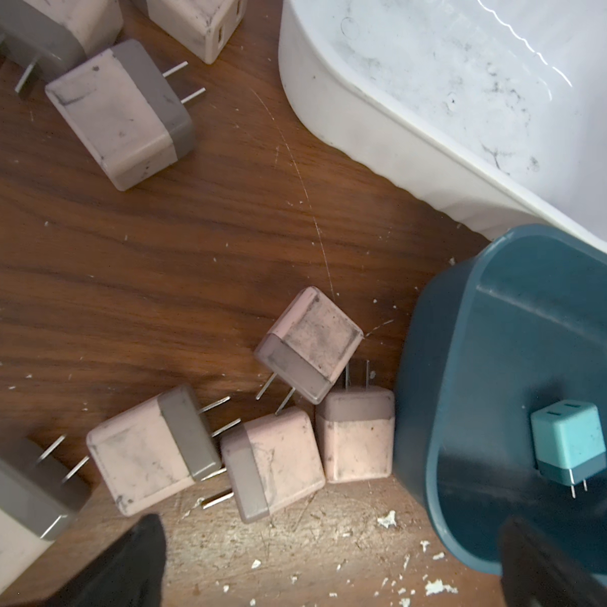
To get the tool pointing straight at the white tub at column 514, row 108, which way do I go and by how much in cm? A rough figure will do.
Go 14 centimeters right and 11 centimeters up.

From the jaws, how far left or right is the dark teal plastic tub at column 541, row 323 in cm? A rough figure will do.
Looks like 16 centimeters right.

